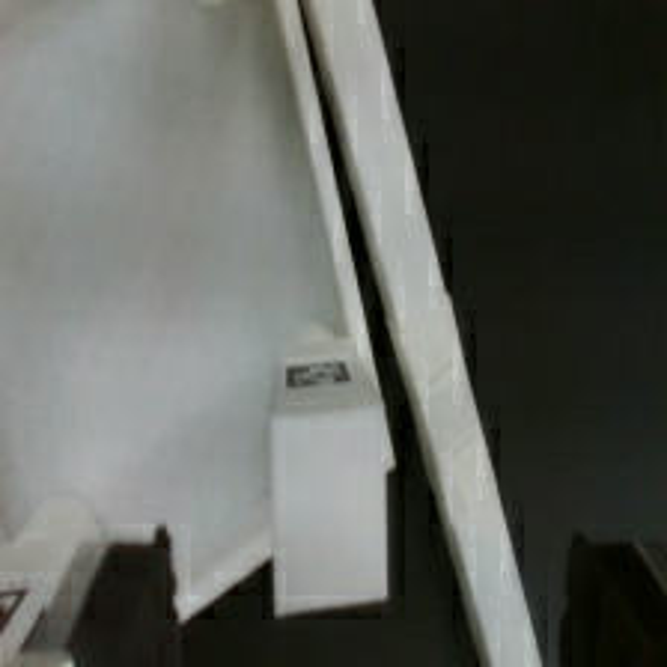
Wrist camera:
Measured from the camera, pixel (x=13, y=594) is 5.9 inches away.
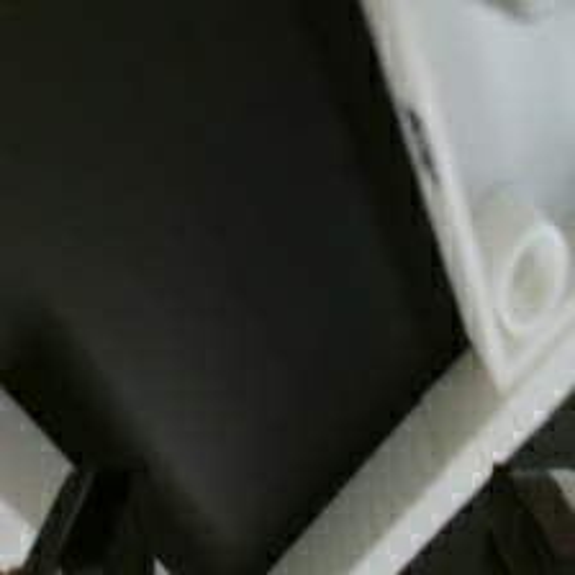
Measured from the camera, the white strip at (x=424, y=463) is 8.5 inches away.
